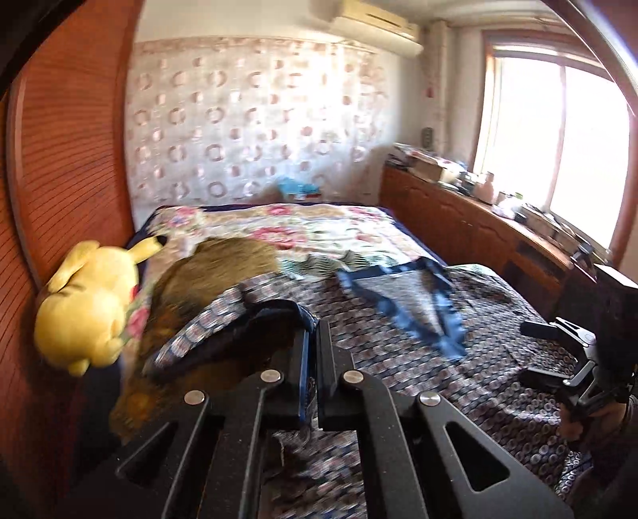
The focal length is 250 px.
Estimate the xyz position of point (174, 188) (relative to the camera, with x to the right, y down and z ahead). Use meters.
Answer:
(-1.118, -0.648, 1.689)

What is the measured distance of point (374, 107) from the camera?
1797mm

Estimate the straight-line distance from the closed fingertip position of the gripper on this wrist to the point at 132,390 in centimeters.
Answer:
19.4

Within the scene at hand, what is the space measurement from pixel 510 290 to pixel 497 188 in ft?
4.633

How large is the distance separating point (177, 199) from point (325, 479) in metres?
2.090

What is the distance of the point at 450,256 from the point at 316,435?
5.601ft

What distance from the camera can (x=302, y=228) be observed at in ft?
4.016

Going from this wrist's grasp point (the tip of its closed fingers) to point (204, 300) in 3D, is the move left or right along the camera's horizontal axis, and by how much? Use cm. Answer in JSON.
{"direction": "left", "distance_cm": 12.0}

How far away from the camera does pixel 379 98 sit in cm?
175.8

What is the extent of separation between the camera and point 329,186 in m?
2.103

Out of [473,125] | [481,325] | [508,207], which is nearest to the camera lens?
[481,325]

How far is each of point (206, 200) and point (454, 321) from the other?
77.56 inches

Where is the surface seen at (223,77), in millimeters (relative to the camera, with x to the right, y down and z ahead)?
(-674, -1437, 1343)

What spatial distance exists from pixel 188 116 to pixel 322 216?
4.332 ft

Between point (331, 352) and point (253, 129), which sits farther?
point (253, 129)

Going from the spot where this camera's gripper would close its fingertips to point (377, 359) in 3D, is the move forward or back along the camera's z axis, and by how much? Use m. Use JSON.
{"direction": "forward", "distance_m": 0.144}

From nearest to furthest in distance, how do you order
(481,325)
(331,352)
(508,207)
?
1. (331,352)
2. (481,325)
3. (508,207)

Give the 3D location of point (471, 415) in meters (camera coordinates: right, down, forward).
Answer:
(0.179, 0.166, 0.198)

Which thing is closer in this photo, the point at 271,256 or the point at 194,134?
the point at 271,256

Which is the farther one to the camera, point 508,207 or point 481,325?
point 508,207

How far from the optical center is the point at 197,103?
139.7 centimetres

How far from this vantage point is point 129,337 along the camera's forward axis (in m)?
0.452

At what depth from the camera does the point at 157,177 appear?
159.1cm

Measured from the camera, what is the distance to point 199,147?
159.8cm

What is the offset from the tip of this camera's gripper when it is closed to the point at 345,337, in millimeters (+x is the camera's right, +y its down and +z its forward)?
(42, 52, 172)

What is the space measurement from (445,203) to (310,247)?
1.151 meters

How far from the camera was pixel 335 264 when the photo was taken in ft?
2.869
